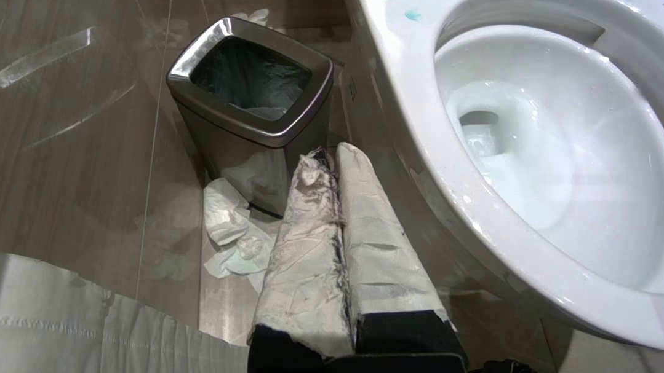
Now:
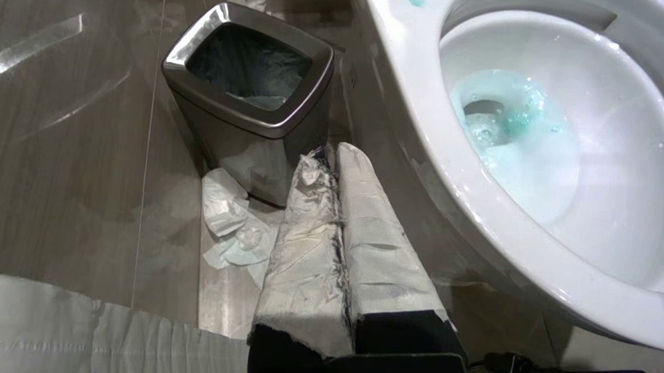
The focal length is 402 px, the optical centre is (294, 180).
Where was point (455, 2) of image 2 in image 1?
[449, 17]
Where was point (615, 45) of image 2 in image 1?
[604, 57]
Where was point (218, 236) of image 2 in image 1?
[219, 245]
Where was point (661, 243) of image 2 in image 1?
[653, 247]
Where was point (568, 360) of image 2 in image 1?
[568, 369]
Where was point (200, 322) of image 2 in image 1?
[201, 330]
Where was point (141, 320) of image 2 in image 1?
[146, 314]
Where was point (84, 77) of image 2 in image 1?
[94, 86]
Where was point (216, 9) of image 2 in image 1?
[220, 23]
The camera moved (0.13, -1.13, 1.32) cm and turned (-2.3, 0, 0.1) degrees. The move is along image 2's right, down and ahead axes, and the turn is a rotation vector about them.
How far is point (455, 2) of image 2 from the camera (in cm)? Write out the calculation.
Match in image 1: (449, 17)
Lens distortion: small
With the camera's turn undone = (449, 17) rotated by (2.3, 0, -0.1) degrees = (451, -2)
Shift in x = 451 - 455 = -4 px, too small to triangulate
Estimated depth ~ 48.3 cm
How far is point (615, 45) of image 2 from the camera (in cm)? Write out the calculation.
Match in image 1: (604, 57)
Lens distortion: small
With the camera's turn undone = (604, 57) rotated by (2.3, 0, -0.1) degrees = (608, 39)
Shift in x = 608 - 615 = -7 px, too small to triangulate
Estimated depth ~ 52.5 cm
